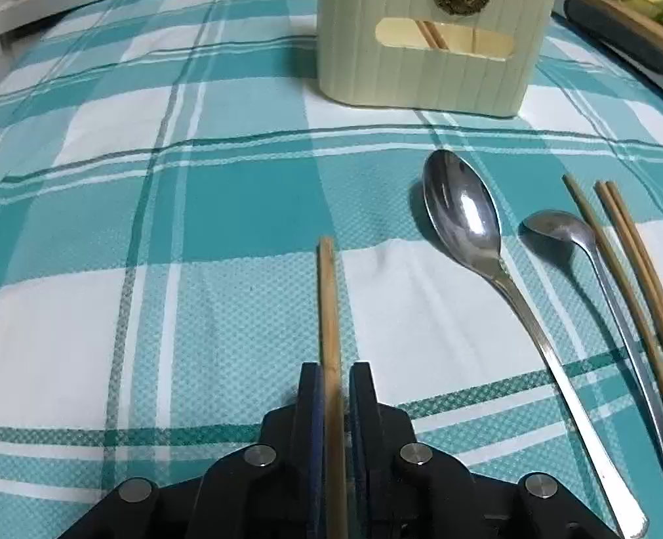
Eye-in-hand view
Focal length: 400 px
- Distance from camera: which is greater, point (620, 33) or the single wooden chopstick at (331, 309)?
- Point (620, 33).
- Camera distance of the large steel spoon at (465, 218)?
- 17.5 cm.
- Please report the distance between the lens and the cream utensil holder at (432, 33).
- 21.9 cm.
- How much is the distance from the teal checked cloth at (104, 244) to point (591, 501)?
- 24.1 cm.
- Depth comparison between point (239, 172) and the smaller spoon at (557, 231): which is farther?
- Point (239, 172).
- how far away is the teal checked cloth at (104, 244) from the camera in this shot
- 17.6 cm.
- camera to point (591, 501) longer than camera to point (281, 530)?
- Yes.
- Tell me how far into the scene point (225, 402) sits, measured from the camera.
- 13.4 cm.
